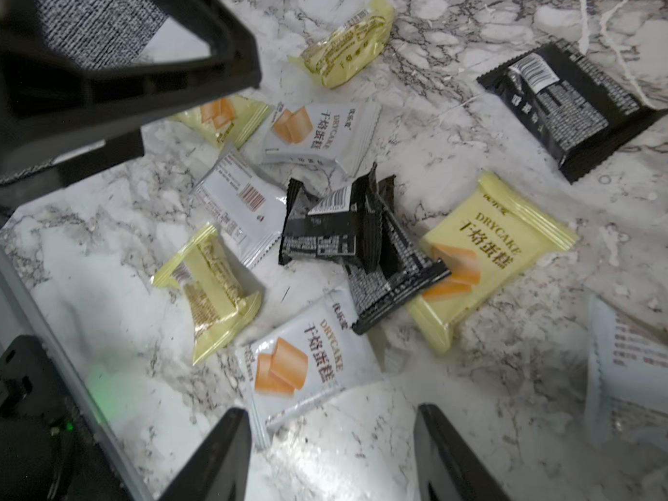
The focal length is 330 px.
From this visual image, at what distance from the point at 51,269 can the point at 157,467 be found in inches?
8.13

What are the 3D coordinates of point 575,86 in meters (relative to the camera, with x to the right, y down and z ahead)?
(0.133, -0.084, 0.179)

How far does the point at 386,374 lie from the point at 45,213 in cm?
36.7

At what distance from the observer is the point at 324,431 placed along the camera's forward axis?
18.1 centimetres

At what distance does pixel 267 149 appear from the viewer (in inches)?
9.72

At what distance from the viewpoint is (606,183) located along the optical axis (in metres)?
0.179

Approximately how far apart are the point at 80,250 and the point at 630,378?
38.4 centimetres

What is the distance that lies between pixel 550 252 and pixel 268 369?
160mm

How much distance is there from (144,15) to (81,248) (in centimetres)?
32.5

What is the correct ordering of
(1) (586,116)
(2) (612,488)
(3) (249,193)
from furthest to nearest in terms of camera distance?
(3) (249,193)
(1) (586,116)
(2) (612,488)

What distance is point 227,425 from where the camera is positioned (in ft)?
0.285

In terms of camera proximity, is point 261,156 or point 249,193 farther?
point 261,156

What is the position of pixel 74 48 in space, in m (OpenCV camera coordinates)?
(-0.317, -0.231, 0.389)

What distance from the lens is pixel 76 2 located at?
0.372 metres

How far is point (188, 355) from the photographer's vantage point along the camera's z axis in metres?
0.222

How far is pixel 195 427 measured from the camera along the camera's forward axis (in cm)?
20.4

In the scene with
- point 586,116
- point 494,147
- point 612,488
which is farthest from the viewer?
point 494,147

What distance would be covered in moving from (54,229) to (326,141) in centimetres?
28.4

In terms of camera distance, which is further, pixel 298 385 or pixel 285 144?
pixel 285 144

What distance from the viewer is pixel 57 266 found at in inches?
11.56

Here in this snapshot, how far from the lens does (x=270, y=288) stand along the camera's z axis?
0.221 m

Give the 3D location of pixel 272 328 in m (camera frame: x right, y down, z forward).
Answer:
(-0.040, 0.047, 0.211)
